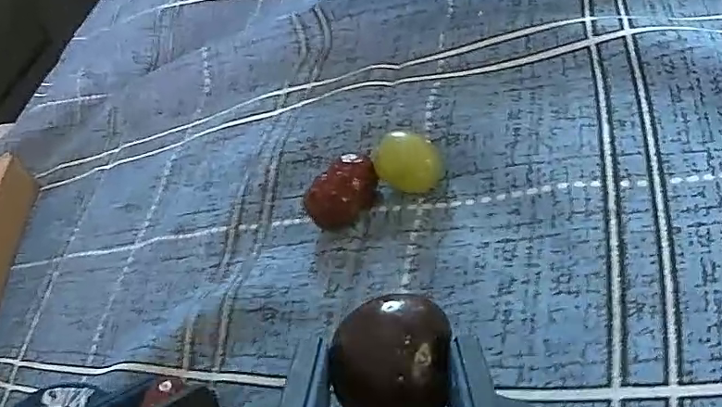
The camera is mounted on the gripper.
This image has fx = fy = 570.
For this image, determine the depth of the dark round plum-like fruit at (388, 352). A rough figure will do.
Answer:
11 cm
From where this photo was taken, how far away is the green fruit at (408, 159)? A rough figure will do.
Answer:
20 cm
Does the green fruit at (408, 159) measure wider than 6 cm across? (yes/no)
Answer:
no
